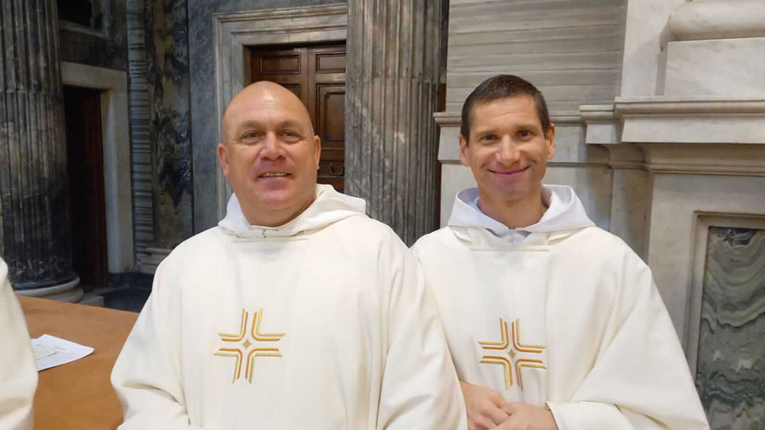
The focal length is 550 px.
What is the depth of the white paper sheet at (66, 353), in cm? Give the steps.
Endpoints: (36, 366), (94, 348)
Physical span ≈ 27.5 cm
Span in the image = sqrt((94 - 36)^2 + (366 - 348)^2) = 61 px
Depth = focal length * physical span / span in the image = 550 * 27.5 / 61 = 248.0 cm
